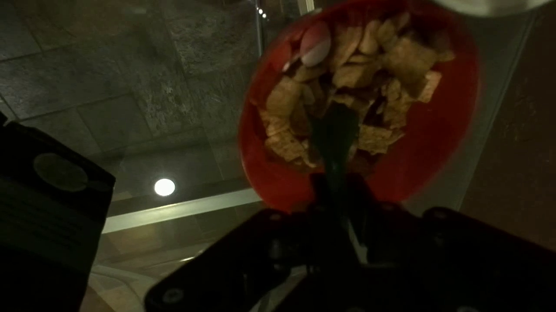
- additional distance the spot at (247, 201) beyond the spot at (56, 170): 92 millimetres
- the spot at (100, 86) camera depth: 897 millimetres
- the spot at (154, 142) depth estimate: 1048 millimetres
